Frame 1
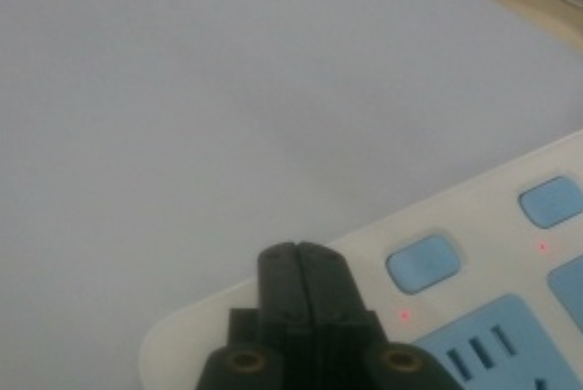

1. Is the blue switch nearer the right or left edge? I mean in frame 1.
Right.
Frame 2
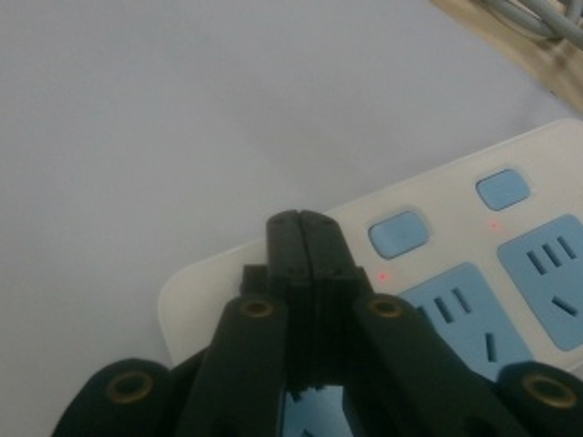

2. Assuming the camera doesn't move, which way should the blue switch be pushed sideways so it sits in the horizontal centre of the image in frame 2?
Left.
